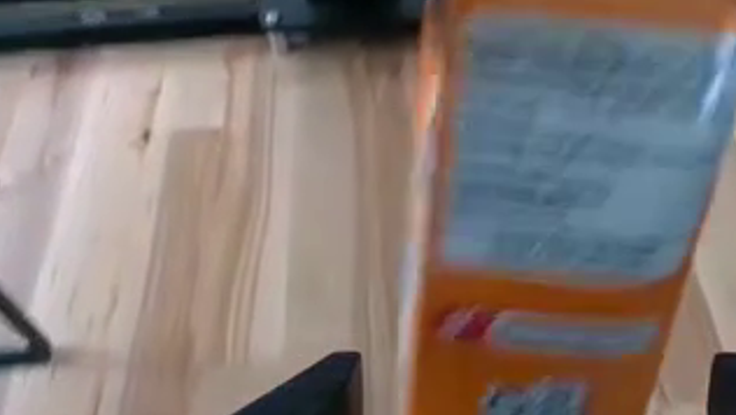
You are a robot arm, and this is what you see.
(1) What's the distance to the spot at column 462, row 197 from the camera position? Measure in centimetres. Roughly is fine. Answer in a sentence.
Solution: The spot at column 462, row 197 is at a depth of 10 centimeters.
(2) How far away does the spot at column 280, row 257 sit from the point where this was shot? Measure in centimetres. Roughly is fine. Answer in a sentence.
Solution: Measured from the camera, the spot at column 280, row 257 is 43 centimeters away.
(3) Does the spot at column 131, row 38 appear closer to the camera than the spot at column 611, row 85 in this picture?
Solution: No.
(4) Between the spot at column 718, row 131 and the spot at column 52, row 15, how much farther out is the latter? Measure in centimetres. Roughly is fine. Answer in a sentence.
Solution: The distance from the camera to the spot at column 52, row 15 exceeds that to the spot at column 718, row 131 by 48 centimeters.
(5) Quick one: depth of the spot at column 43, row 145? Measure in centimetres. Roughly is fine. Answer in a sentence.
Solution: Measured from the camera, the spot at column 43, row 145 is 50 centimeters away.
